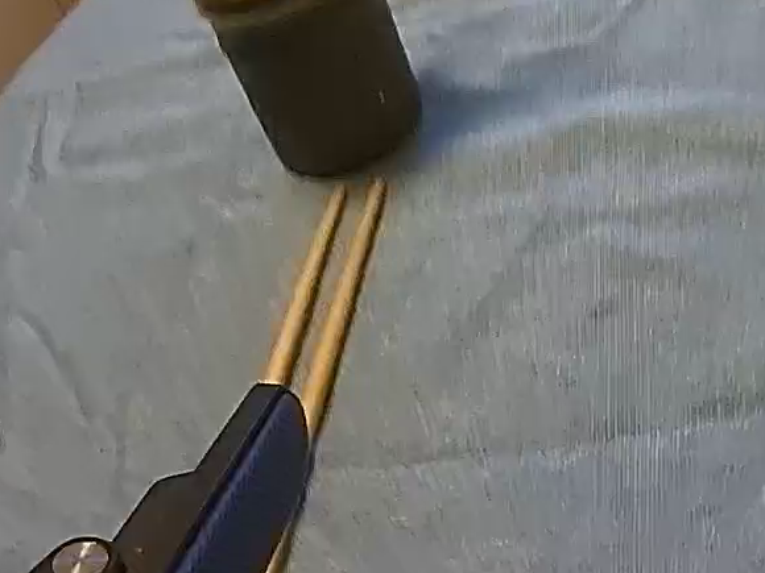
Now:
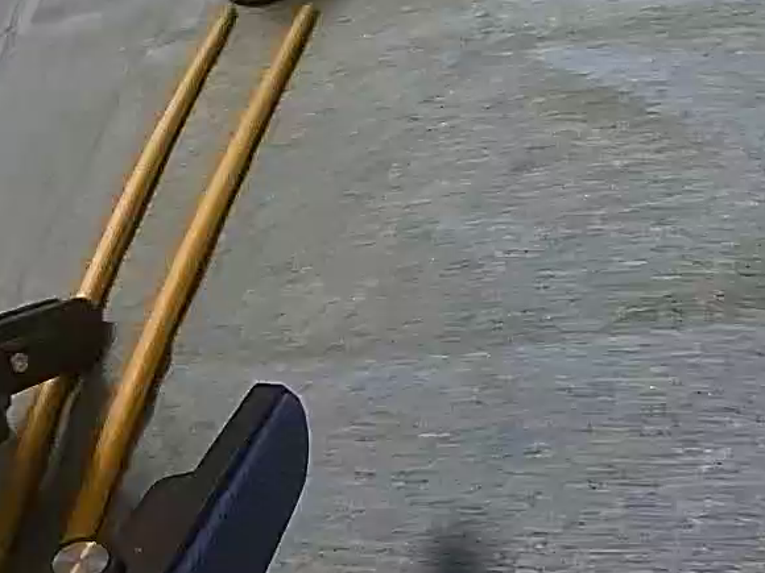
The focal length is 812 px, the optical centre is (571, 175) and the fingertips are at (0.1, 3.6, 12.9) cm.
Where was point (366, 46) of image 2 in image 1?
[441, 219]
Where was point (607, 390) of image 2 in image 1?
[691, 465]
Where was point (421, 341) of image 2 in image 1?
[543, 440]
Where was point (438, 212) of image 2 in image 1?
[534, 348]
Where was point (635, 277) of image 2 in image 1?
[695, 388]
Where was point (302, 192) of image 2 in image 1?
[416, 334]
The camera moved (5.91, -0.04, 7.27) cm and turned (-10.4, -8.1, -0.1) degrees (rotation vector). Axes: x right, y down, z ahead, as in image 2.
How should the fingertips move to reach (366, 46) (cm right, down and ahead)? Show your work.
In image 1: (441, 219)
Lens distortion: small
Corrected for the turn = (441, 219) rotated by (10.4, 8.1, 0.1) degrees = (557, 71)
Disparity in x = 557 - 366 = 191 px
Pixels from centre = 557 - 571 = -14 px
Depth = (focal length × move right - pixels from centre × move ahead) / disparity = (812 × 5.91 - (-14) × 7.27) / 191 = (4798.92 - (-101.78)) / 191 = 4900.7 / 191 = 25.7 cm
Right of the camera ≈ -6.7 cm
Down from the camera ≈ -4.2 cm
From the fingertips = (right, down, depth) - fingertips = (-6.7, -4.2, 25.7) - (0.1, 3.6, 12.9) = (-6.8, -7.8, 12.8) cm
Between the fingers? no
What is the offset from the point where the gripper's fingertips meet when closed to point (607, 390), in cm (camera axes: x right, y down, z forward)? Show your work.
In image 1: (691, 465)
Lens distortion: noticeable, but triangulation still works here
Corrected for the turn = (691, 465) rotated by (10.4, 8.1, 0.1) degrees = (803, 314)
Disparity in x = 803 - 607 = 196 px
Pixels from centre = 803 - 571 = 232 px
Depth = (focal length × move right - pixels from centre × move ahead) / disparity = (812 × 5.91 - 232 × 7.27) / 196 = (4798.92 - 1686.64) / 196 = 3112.28 / 196 = 15.9 cm
Right of the camera = (x - centre x) × depth / focal length = (607 - 571) × 15.9 / 812 = 0.7 cm
Down from the camera = (y - centre y) × depth / focal length = (390 - 175) × 15.9 / 812 = 4.2 cm
From the fingertips = (right, down, depth) - fingertips = (0.7, 4.2, 15.9) - (0.1, 3.6, 12.9) = (0.6, 0.6, 3.0) cm
Between the fingers? no
